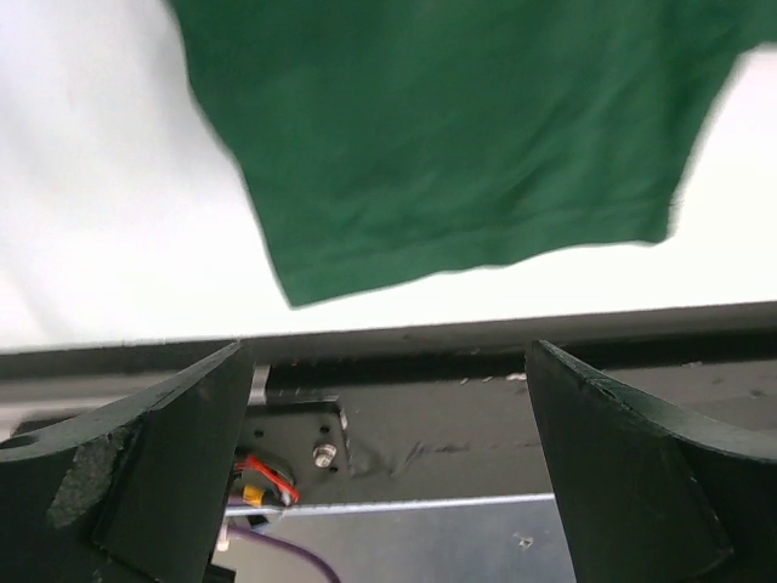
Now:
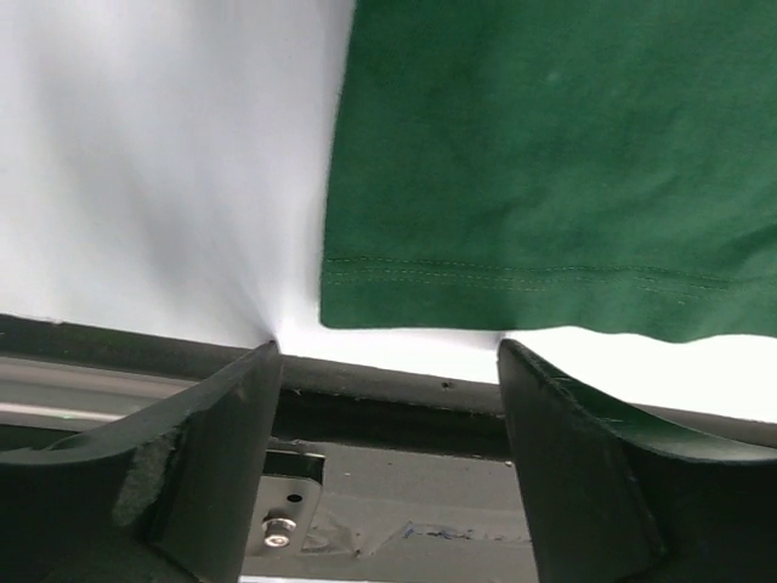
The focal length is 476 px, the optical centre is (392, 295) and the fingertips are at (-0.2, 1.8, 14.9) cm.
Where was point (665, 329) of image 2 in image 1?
[495, 259]
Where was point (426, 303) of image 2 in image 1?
[340, 280]
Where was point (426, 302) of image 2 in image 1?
[340, 279]
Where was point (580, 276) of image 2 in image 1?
[421, 242]
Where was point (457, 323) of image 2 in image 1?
[364, 287]
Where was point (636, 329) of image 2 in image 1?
[478, 264]
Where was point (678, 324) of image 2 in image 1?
[501, 254]
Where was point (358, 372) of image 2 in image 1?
[330, 338]
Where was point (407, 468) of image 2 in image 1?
[395, 398]
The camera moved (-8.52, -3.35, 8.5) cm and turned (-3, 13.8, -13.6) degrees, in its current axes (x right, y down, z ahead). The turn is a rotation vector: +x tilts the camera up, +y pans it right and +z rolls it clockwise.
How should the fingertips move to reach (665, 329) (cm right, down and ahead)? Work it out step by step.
Same point in image 1: (495, 259)
Lens distortion: small
Without the rotation = (495, 259) rotated by (3, -13.8, 13.6) degrees = (388, 246)
Shift in x = 388 - 665 = -277 px
Pixels from centre = 388 - 392 = -4 px
Depth = (focal length · move right - pixels from centre · move ahead) / shift = (476 · (-8.52) - (-4) · 8.5) / (-277) = (-4055.52 - (-34)) / (-277) = -4021.52 / (-277) = 14.5 cm
Right of the camera = (x - centre x) · depth / focal length = (665 - 392) · 14.5 / 476 = 8.3 cm
Down from the camera = (y - centre y) · depth / focal length = (329 - 295) · 14.5 / 476 = 1.0 cm
Offset = (right, down, depth) - fingertips = (8.3, 1.0, 14.5) - (-0.2, 1.8, 14.9) = (8.5, -0.8, -0.4) cm
Would closing now pinch that exact spot? no
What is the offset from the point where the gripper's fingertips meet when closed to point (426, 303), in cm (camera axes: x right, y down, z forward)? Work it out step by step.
Same point in image 1: (340, 280)
Lens distortion: small
Without the rotation = (340, 280) rotated by (3, -13.8, 13.6) degrees = (228, 227)
Shift in x = 228 - 426 = -198 px
Pixels from centre = 228 - 392 = -164 px
Depth = (focal length · move right - pixels from centre · move ahead) / shift = (476 · (-8.52) - (-164) · 8.5) / (-198) = (-4055.52 - (-1394)) / (-198) = -2661.52 / (-198) = 13.4 cm
Right of the camera = (x - centre x) · depth / focal length = (426 - 392) · 13.4 / 476 = 1.0 cm
Down from the camera = (y - centre y) · depth / focal length = (303 - 295) · 13.4 / 476 = 0.2 cm
Offset = (right, down, depth) - fingertips = (1.0, 0.2, 13.4) - (-0.2, 1.8, 14.9) = (1.2, -1.6, -1.5) cm
Would closing now pinch that exact spot? no
